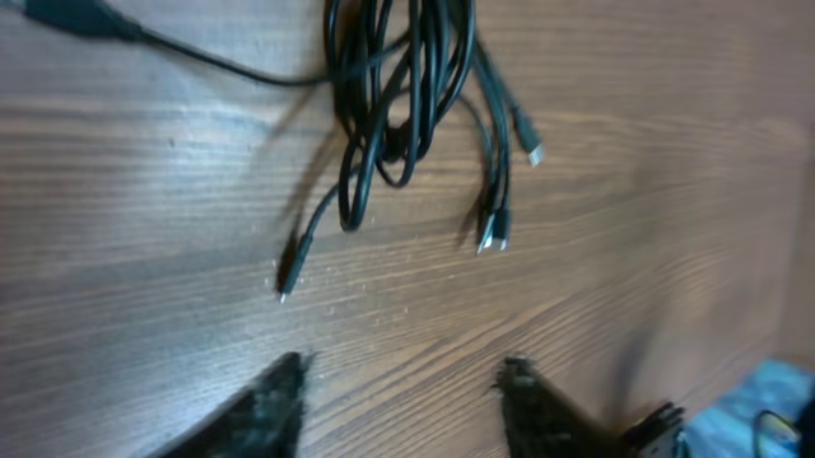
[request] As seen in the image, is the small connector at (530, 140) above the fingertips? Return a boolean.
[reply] true
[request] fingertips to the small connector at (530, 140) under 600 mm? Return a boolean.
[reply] true
